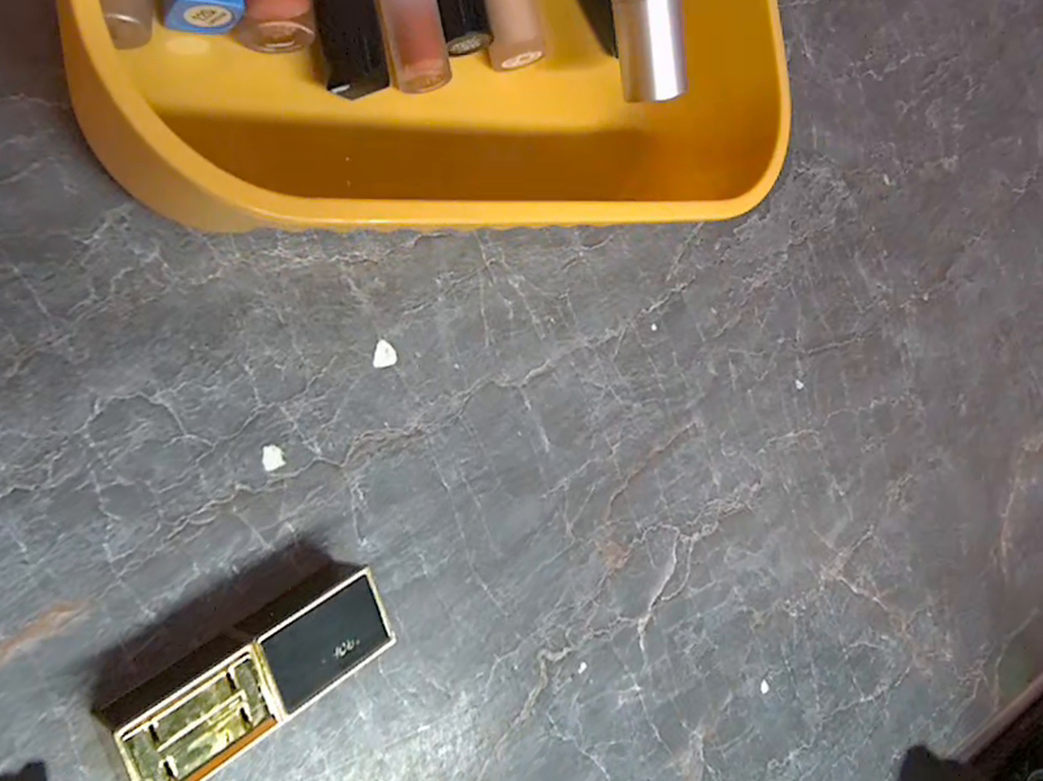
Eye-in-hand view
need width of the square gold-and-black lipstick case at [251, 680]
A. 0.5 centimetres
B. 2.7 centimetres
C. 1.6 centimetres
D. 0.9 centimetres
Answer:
B
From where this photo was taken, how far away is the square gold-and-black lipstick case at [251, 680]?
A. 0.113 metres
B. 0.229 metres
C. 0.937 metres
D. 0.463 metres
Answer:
B
